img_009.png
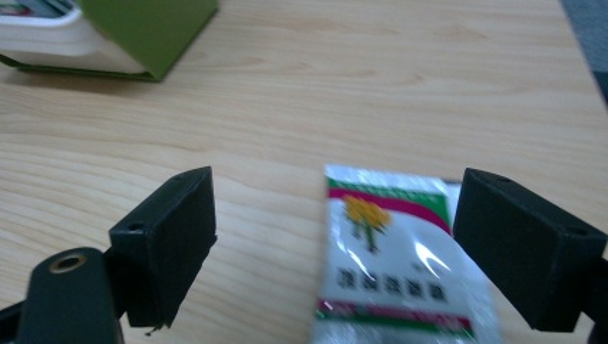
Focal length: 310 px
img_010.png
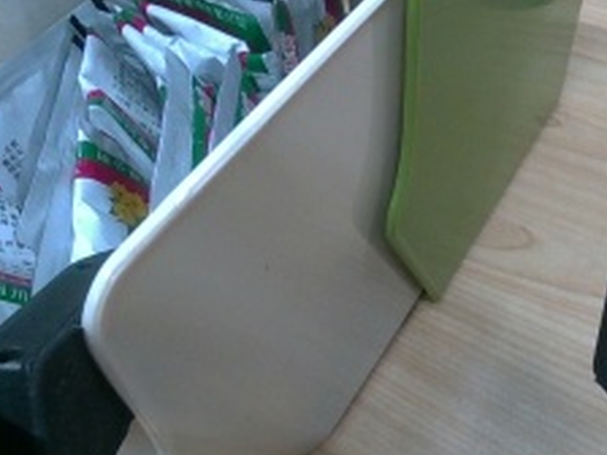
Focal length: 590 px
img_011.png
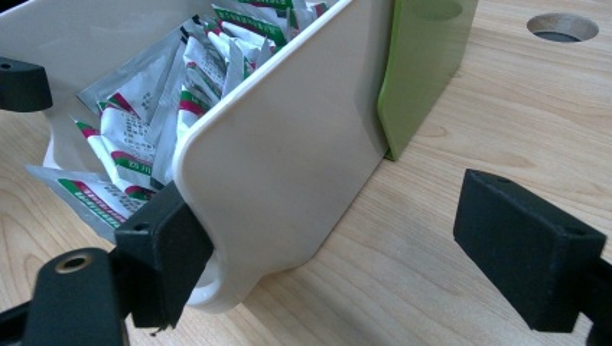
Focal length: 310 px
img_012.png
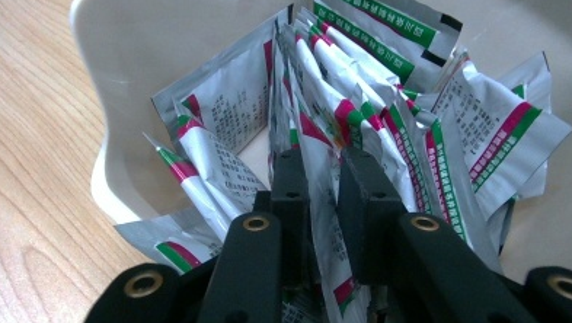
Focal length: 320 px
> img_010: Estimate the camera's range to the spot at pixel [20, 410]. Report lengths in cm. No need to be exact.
Depth: 6 cm.
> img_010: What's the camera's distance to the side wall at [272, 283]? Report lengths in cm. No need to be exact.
9 cm.
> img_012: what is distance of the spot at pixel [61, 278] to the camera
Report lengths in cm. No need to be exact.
14 cm.
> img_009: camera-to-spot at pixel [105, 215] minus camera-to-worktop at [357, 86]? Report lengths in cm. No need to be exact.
That's about -5 cm.
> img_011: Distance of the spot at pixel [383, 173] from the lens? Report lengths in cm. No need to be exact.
19 cm.
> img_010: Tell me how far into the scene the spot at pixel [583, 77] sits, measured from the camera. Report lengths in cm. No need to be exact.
Approximately 26 cm.
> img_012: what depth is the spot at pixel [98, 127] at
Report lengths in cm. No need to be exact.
19 cm, roughly.
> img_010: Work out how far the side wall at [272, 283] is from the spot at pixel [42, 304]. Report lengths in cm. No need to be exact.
Approximately 3 cm.
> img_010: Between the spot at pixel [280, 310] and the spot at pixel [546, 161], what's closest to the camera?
The spot at pixel [280, 310].
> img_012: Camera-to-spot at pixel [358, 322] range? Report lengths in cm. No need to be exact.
8 cm.
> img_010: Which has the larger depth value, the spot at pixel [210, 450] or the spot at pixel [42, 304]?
The spot at pixel [210, 450].
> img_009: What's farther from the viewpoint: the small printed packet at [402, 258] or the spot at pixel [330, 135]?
the spot at pixel [330, 135]
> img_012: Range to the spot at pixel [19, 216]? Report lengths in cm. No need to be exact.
The spot at pixel [19, 216] sits about 15 cm away.
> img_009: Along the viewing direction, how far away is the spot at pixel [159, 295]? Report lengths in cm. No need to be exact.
Maybe 6 cm.
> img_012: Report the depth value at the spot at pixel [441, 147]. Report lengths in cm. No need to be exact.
Estimated at 11 cm.
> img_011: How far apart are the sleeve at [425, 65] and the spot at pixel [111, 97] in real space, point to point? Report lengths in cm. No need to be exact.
Somewhere around 17 cm.
